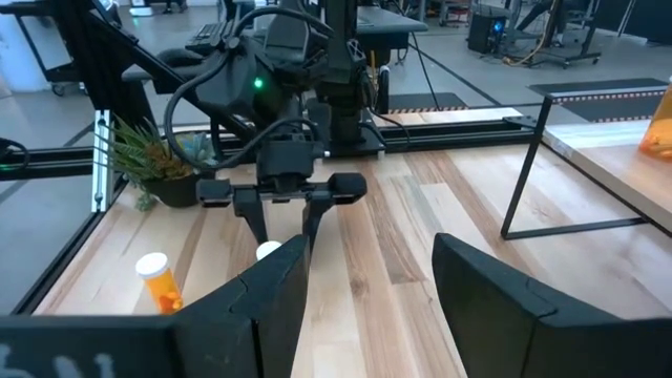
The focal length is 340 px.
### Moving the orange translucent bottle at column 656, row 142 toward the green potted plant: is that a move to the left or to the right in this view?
left

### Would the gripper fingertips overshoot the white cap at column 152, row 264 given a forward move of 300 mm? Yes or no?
yes

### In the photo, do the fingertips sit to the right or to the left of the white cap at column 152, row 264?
right

